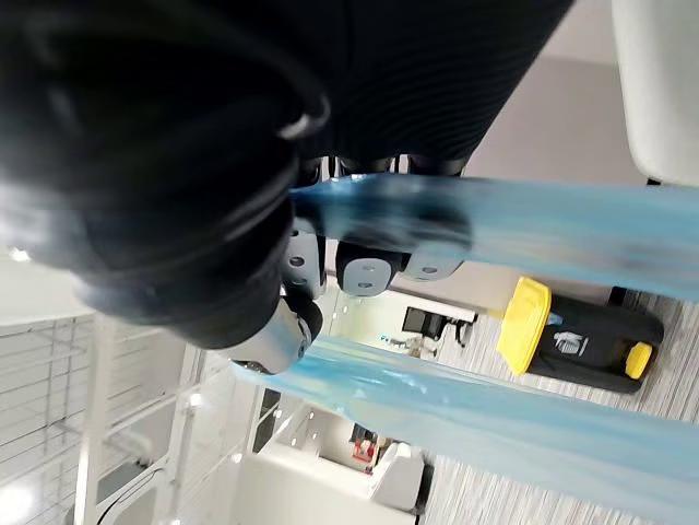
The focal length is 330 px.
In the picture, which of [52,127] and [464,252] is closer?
[52,127]

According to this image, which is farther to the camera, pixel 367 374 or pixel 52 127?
pixel 367 374

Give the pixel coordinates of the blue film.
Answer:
[490, 223]

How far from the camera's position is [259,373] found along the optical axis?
3.95 inches

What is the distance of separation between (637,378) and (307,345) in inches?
55.77

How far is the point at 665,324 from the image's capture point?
103.9 cm

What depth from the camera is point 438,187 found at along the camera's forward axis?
0.257ft

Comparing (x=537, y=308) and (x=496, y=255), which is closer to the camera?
(x=496, y=255)

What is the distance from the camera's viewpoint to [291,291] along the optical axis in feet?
0.396

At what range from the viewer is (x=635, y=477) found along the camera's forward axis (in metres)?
0.086

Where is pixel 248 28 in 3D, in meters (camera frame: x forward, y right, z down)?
(0.042, -0.012, -0.031)

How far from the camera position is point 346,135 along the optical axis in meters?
0.072

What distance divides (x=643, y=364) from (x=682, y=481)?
1340 mm

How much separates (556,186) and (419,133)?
3.4cm

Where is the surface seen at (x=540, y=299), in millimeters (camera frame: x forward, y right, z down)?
(1112, 675, 78)

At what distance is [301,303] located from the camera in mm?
122

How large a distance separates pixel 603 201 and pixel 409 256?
49 millimetres

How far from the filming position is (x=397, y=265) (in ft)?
0.351
